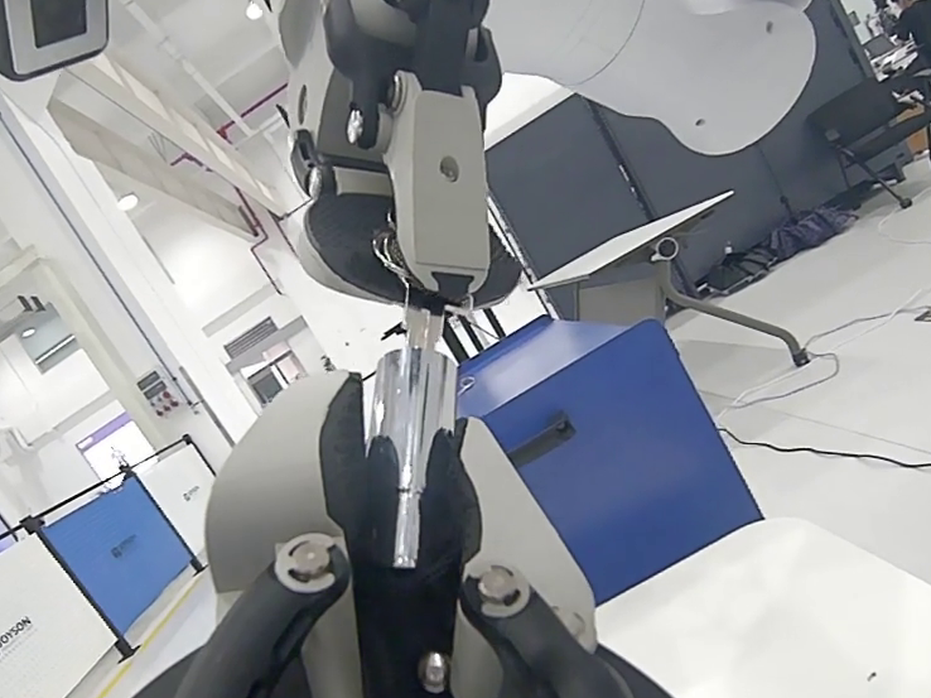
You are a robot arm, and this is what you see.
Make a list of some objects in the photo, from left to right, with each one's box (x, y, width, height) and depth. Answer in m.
- blue partition panel: [47, 477, 146, 158], 4.715 m
- white partition panel: [138, 447, 76, 110], 6.026 m
- blue cabinet: [458, 319, 303, 283], 0.647 m
- white folding table: [532, 191, 277, 175], 2.415 m

